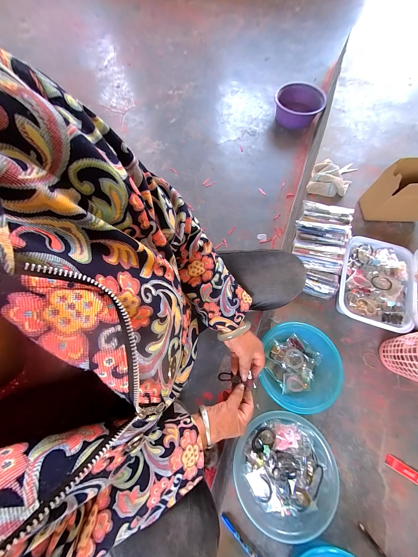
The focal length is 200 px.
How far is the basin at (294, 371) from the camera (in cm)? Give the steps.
Edges: (302, 322), (302, 415)
Real size ~ 26.7 cm
Size in the image = 415 - 322 = 93 px
Distance from the camera = focal length * real size / size in the image = 200 * 26.7 / 93 = 57.4 cm
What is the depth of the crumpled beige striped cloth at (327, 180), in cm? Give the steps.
Edges: (311, 174), (350, 183)
Real size ~ 16.3 cm
Size in the image = sqrt((350 - 311)**2 + (183 - 174)**2) = 40 px
Distance from the camera = focal length * real size / size in the image = 200 * 16.3 / 40 = 81.5 cm
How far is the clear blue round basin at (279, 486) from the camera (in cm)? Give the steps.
Edges: (286, 411), (286, 543)
Real size ~ 33.4 cm
Size in the image = 543 - 411 = 132 px
Distance from the camera = focal length * real size / size in the image = 200 * 33.4 / 132 = 50.6 cm
